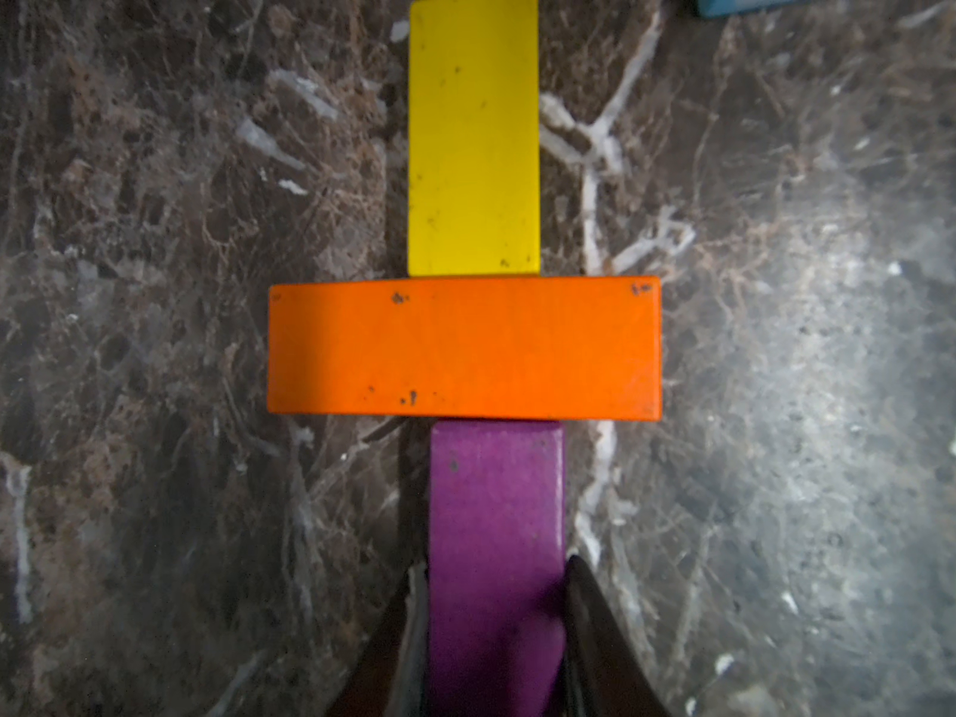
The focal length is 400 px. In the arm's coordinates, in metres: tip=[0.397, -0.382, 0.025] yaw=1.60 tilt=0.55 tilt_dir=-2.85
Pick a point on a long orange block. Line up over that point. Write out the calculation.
Long orange block: pixel (526, 347)
Spot straight below the gripper: (487, 574)
Gap right in the picture ~ 0.010 m
Gap up in the picture ~ 0.050 m
Picture right, in the arm's axes = (cos(yaw), sin(yaw)) = (cos(1.60), sin(1.60)) = (-0.029, 1.000)
Picture up, in the arm's axes = (-sin(yaw), cos(yaw)) = (-1.000, -0.029)
Move = gap right * picture right + gap up * picture up = 0.010 * (-0.029, 1.000) + 0.050 * (-1.000, -0.029) = (-0.050, 0.009) m
Target = tip + move = (0.397, -0.382) + (-0.050, 0.009) = (0.347, -0.373) m
Distance to move = sqrt((-0.050)**2 + 0.009**2) = 0.051 m
Lined up to begin with (within 0.02 m)? 0.051 >= 0.02, so no
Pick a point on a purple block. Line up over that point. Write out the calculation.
Purple block: pixel (498, 461)
Spot straight below the gripper: (487, 574)
Gap right in the picture ~ 0.005 m
Gap up in the picture ~ 0.027 m
Picture right, in the arm's axes = (cos(yaw), sin(yaw)) = (cos(1.60), sin(1.60)) = (-0.029, 1.000)
Picture up, in the arm's axes = (-sin(yaw), cos(yaw)) = (-1.000, -0.029)
Move = gap right * picture right + gap up * picture up = 0.005 * (-0.029, 1.000) + 0.027 * (-1.000, -0.029) = (-0.027, 0.004) m
Target = tip + move = (0.397, -0.382) + (-0.027, 0.004) = (0.370, -0.378) m
Distance to move = sqrt((-0.027)**2 + 0.004**2) = 0.027 m
Lined up to begin with (within 0.02 m)? 0.027 >= 0.02, so no
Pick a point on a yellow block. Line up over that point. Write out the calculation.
Yellow block: pixel (474, 135)
Spot straight below the gripper: (487, 574)
Gap right in the picture ~ 0.000 m
Gap up in the picture ~ 0.095 m
Picture right, in the arm's axes = (cos(yaw), sin(yaw)) = (cos(1.60), sin(1.60)) = (-0.029, 1.000)
Picture up, in the arm's axes = (-sin(yaw), cos(yaw)) = (-1.000, -0.029)
Move = gap right * picture right + gap up * picture up = 0.000 * (-0.029, 1.000) + 0.095 * (-1.000, -0.029) = (-0.095, -0.003) m
Target = tip + move = (0.397, -0.382) + (-0.095, -0.003) = (0.302, -0.385) m
Distance to move = sqrt((-0.095)**2 + (-0.003)**2) = 0.095 m
Lined up to begin with (within 0.02 m)? 0.095 >= 0.02, so no
